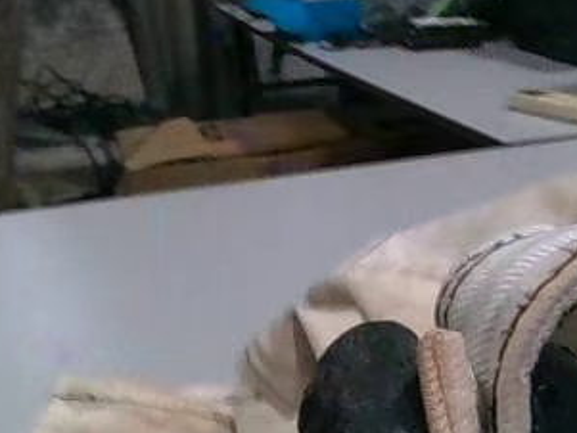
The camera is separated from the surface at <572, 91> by 92.7 cm.
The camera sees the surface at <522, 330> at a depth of 7.1 cm.
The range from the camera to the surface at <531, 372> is 6.9 cm.
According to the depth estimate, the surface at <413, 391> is 7.0 cm from the camera.
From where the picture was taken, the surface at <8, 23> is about 125.5 cm away.
